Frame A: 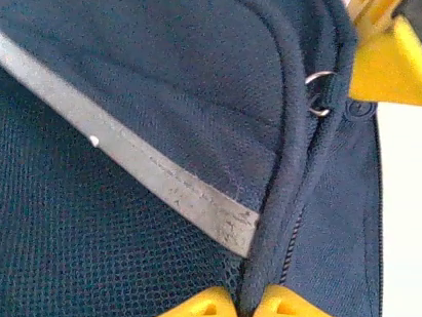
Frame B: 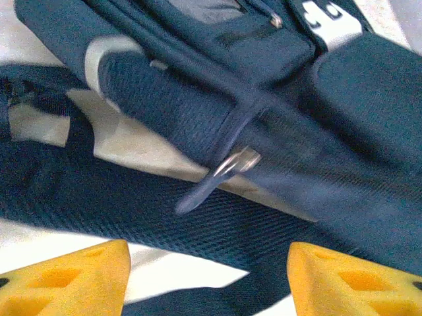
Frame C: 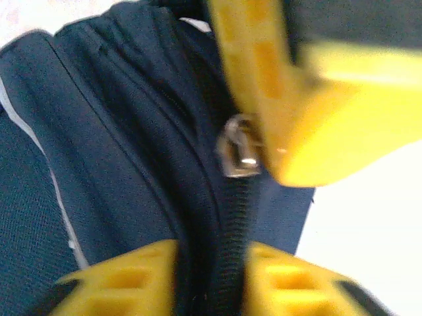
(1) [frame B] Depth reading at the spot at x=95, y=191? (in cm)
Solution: 17.6
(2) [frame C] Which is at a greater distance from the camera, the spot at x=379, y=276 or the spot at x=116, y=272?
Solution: spot at x=379, y=276
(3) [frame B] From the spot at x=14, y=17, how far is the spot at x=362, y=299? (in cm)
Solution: 27.2
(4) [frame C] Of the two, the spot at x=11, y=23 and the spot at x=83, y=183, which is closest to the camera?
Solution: spot at x=83, y=183
